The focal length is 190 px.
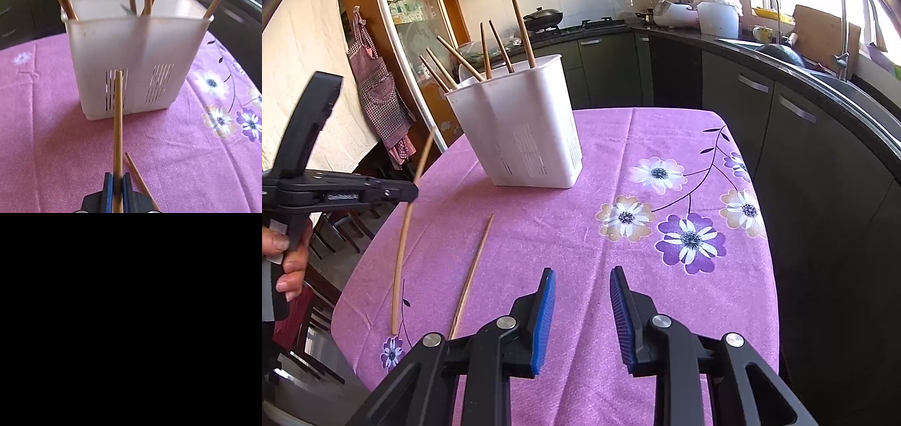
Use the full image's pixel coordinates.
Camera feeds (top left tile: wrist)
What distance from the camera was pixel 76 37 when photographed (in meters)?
0.15

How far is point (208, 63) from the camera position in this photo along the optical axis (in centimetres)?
37.4

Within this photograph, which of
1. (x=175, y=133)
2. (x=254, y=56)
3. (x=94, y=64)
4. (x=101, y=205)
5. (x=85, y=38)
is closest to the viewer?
(x=101, y=205)

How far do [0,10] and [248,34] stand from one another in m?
1.61

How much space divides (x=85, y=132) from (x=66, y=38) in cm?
23.6

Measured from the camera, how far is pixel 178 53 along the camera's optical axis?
0.633 feet

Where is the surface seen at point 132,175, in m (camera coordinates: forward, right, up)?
(0.223, 0.003, -0.084)

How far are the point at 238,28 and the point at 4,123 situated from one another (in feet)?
2.54

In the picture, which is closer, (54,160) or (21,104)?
(54,160)

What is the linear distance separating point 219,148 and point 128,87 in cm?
16.1

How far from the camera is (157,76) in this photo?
21.7 centimetres

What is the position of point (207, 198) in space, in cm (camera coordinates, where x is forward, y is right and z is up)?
(21.1, 10.1, -11.5)

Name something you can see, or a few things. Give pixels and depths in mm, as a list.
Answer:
- wooden chopstick (118,127): 134 mm
- white slotted utensil holder (133,59): 185 mm

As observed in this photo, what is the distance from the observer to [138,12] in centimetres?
19.9

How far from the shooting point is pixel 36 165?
0.705ft

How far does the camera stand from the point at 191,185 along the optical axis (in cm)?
22.1

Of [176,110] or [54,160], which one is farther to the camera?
[176,110]

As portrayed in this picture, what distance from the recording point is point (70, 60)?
1.100 ft
